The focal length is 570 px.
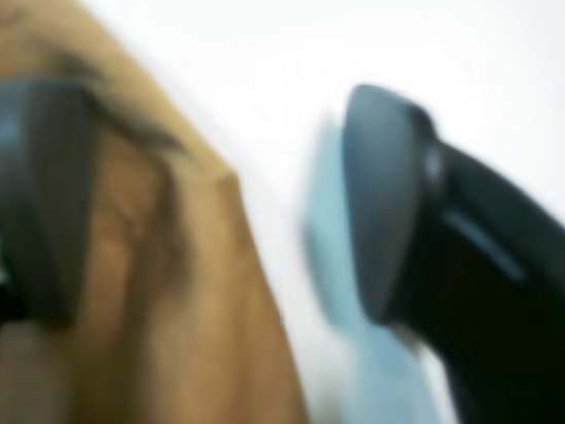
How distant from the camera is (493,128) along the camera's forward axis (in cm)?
11.4

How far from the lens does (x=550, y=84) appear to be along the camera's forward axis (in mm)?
115

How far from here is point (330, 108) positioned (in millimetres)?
113

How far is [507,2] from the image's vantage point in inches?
4.60

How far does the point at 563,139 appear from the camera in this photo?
0.11 meters

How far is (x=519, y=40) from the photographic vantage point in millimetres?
116

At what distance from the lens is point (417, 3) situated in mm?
116

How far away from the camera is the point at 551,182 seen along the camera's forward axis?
0.11 metres
